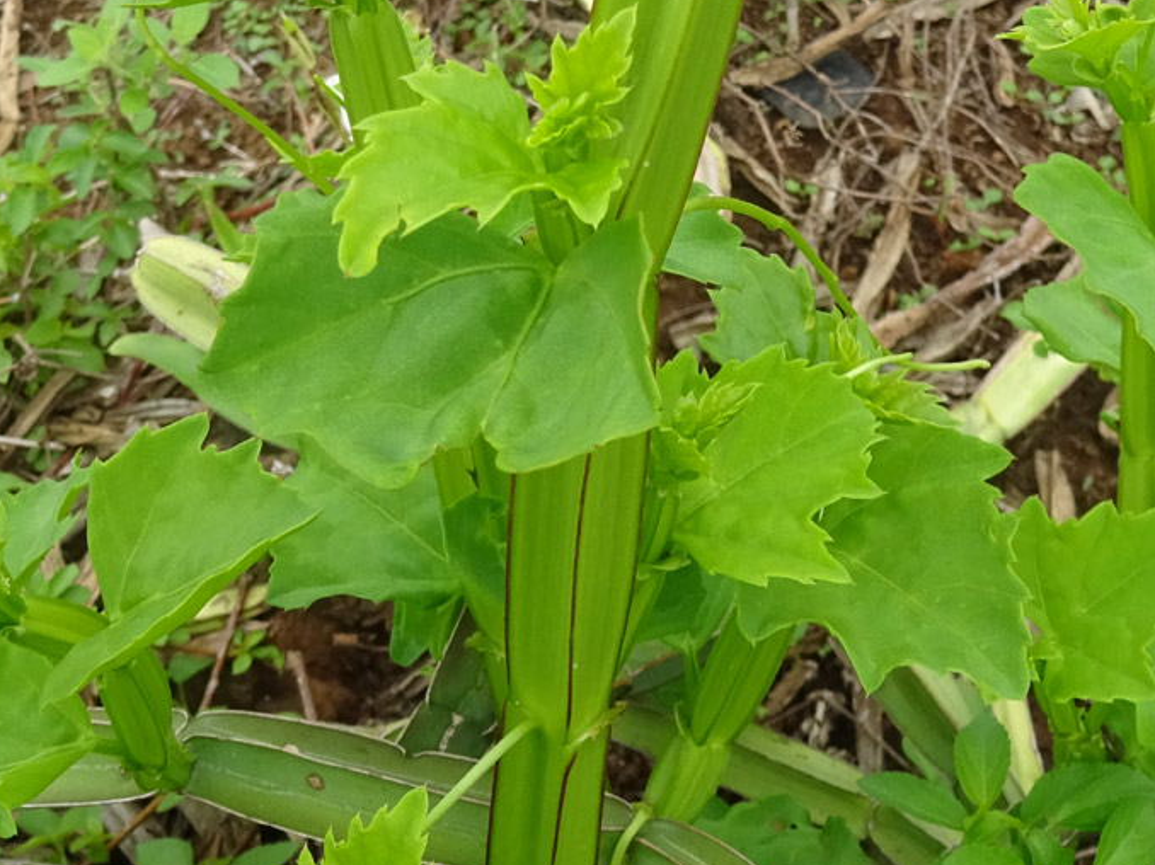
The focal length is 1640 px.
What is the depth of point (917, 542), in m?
0.32
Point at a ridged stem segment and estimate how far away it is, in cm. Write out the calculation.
Position in the image: (1140, 358)
Edge pixels: (1147, 118), (1152, 506)
Apparent size = √((1152 - 1147)² + (506 - 118)²) = 388 px
Real size ≈ 9.1 cm
Depth = focal length × real size / apparent size = 1640 × 9.1 / 388 = 38.5 cm
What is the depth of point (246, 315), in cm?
26.4
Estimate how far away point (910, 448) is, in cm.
32.3
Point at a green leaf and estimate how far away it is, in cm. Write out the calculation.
Position in the image: (438, 344)
Edge pixels: (220, 337), (648, 353)
Apparent size = √((648 - 220)² + (353 - 337)²) = 428 px
Real size ≈ 6.8 cm
Depth = focal length × real size / apparent size = 1640 × 6.8 / 428 = 26.1 cm
